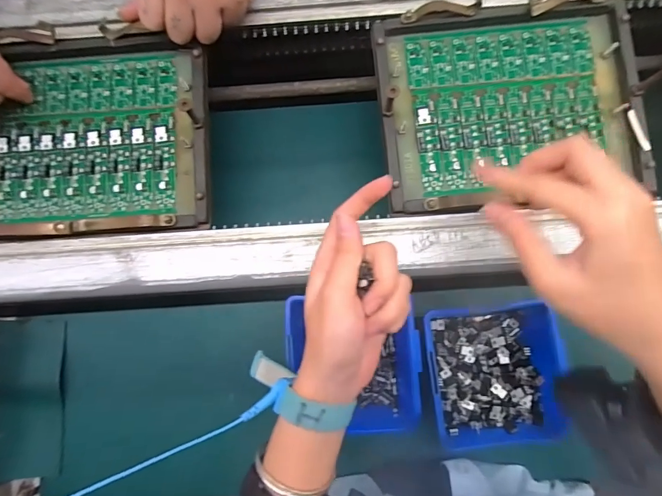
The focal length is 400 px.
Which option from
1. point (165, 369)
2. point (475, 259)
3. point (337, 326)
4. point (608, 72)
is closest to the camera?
point (337, 326)

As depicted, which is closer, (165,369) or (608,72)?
(608,72)

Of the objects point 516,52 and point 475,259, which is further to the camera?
point 516,52

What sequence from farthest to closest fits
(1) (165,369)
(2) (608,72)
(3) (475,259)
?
1. (1) (165,369)
2. (2) (608,72)
3. (3) (475,259)

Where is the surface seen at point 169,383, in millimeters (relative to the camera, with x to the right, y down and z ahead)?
(-217, 183, 528)

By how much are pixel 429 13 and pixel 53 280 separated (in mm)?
397

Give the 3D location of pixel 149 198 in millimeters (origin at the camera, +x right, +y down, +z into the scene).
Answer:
(-160, -43, 347)

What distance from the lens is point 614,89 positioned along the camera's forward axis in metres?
0.357

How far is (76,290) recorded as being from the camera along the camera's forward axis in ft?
1.060

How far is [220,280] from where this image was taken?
1.066ft

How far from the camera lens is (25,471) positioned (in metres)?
0.411

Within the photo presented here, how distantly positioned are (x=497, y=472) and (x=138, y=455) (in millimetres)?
418

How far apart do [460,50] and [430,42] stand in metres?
0.028

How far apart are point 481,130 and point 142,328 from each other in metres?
0.452

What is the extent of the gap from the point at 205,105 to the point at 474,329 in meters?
0.339

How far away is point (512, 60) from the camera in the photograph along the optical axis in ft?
1.193

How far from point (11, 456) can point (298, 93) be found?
1.609 ft

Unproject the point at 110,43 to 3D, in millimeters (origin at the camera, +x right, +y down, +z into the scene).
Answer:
(-199, -185, 358)

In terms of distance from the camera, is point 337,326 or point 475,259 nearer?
point 337,326

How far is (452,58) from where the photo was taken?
1.196 ft

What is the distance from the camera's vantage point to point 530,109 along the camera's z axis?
357mm

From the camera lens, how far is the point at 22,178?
34.8 cm

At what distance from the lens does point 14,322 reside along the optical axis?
0.434 meters
